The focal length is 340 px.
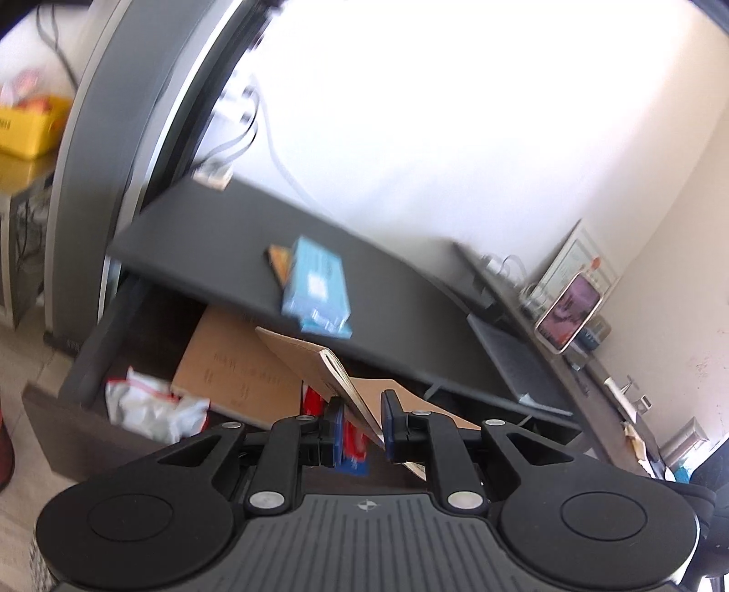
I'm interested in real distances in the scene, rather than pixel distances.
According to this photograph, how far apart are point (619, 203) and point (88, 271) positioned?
5.239 ft

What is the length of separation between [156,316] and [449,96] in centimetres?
79.8

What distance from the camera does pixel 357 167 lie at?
0.779 metres

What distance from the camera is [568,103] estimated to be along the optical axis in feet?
2.302

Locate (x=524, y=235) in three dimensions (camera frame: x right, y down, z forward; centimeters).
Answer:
(48.3, -26.4, 95.6)

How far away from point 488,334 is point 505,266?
0.226m

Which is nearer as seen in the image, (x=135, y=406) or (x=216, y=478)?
(x=216, y=478)

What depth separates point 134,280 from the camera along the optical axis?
38.6 cm

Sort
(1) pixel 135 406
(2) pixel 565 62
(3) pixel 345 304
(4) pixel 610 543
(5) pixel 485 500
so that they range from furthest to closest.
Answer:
(2) pixel 565 62 → (3) pixel 345 304 → (1) pixel 135 406 → (5) pixel 485 500 → (4) pixel 610 543

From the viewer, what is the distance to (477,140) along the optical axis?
765 millimetres

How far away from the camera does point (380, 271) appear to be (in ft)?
2.547

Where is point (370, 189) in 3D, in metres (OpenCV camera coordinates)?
(0.003, -0.333, 0.818)

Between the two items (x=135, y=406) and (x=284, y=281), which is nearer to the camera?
(x=135, y=406)

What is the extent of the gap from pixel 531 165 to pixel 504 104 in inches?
7.78

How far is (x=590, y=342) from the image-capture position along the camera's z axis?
1.116 meters

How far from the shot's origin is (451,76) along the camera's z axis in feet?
2.147

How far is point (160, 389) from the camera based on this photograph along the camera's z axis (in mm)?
379
